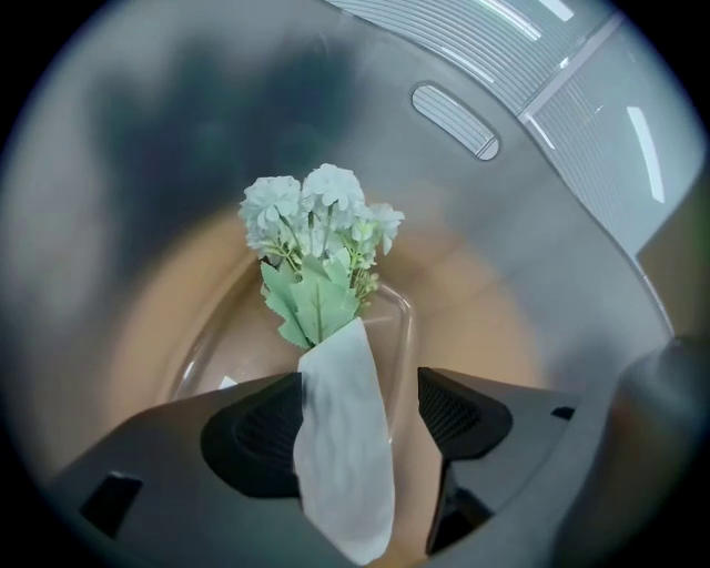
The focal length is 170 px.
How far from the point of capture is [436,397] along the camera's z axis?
6.5cm
